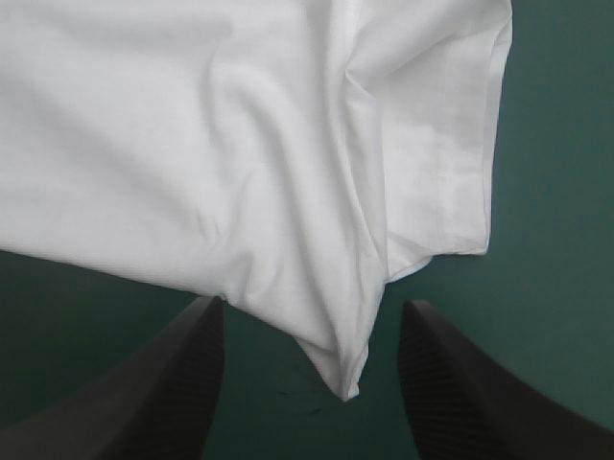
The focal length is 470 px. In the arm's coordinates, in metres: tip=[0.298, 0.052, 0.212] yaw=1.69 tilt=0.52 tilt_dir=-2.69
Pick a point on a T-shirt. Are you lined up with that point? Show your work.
T-shirt: pixel (341, 364)
Where the gripper would land: (350, 303)
Gap right in the picture ≈ -0.006 m
Gap up in the picture ≈ -0.030 m
Picture right, in the arm's axes = (cos(yaw), sin(yaw)) = (cos(1.69), sin(1.69)) = (-0.119, 0.993)
Picture up, in the arm's axes = (-sin(yaw), cos(yaw)) = (-0.993, -0.119)
Move = gap right * picture right + gap up * picture up = -0.006 * (-0.119, 0.993) + (-0.030) * (-0.993, -0.119) = (0.031, -0.002) m
Target = tip + move = (0.298, 0.052) + (0.031, -0.002) = (0.329, 0.050) m
Length of the move = sqrt(0.031^2 + (-0.002)^2) = 0.031 m
Lined up (within 0.02 m)? 0.031 >= 0.02, so no
